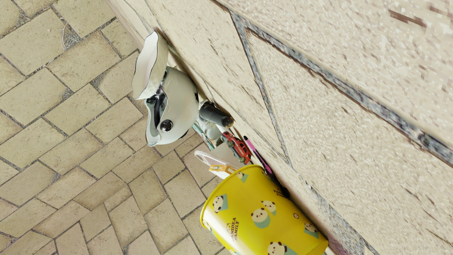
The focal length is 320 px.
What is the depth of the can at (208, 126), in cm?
121.2
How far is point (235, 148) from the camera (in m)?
0.900
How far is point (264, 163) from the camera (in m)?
0.792
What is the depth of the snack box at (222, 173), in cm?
110.6
